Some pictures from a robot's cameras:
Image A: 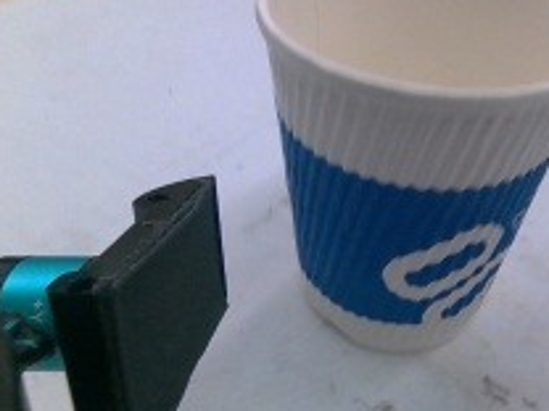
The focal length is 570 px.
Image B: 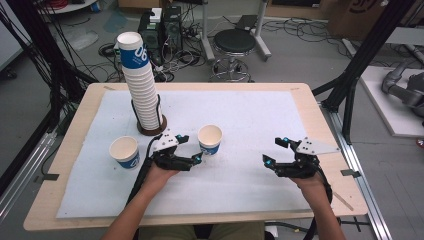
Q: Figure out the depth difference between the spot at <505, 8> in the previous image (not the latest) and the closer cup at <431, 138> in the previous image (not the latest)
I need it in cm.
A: 3.9 centimetres
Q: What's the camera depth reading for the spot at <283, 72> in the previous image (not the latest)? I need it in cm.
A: 11.7 centimetres
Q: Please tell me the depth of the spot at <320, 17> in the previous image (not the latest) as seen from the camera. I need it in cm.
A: 14.9 centimetres
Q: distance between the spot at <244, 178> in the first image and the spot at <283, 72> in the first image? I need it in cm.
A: 11.2 centimetres
